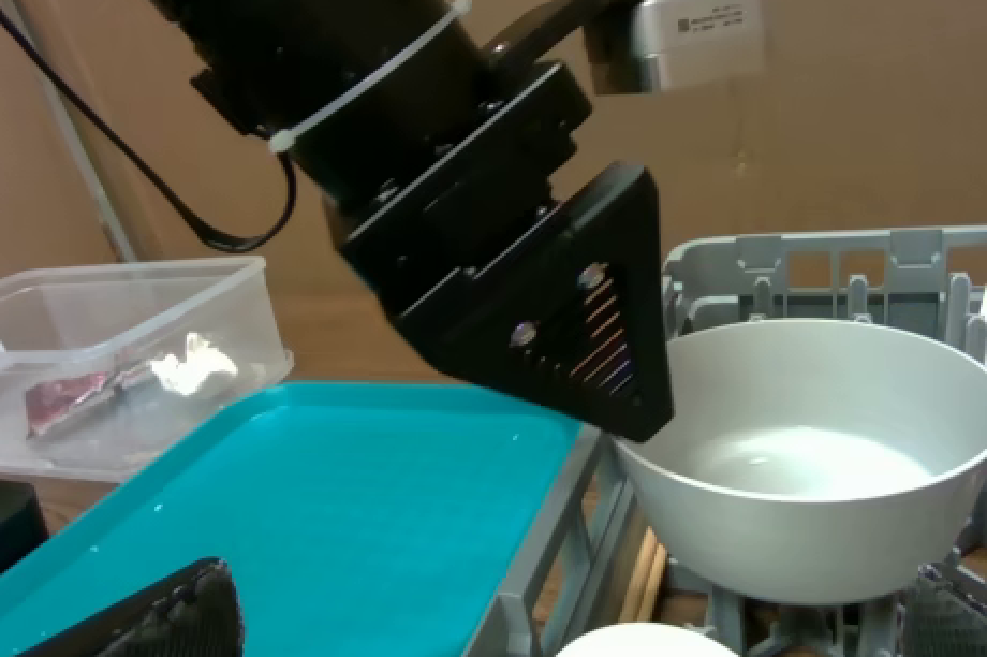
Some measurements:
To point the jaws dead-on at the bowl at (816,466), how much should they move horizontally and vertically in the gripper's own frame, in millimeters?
92 millimeters right and 80 millimeters down
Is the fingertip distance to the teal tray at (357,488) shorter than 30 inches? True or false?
True
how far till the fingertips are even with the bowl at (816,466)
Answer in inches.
About 5.8 inches
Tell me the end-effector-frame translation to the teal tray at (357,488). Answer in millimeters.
138 millimeters left, 199 millimeters down and 295 millimeters forward
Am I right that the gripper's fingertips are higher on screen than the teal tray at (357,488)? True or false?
False
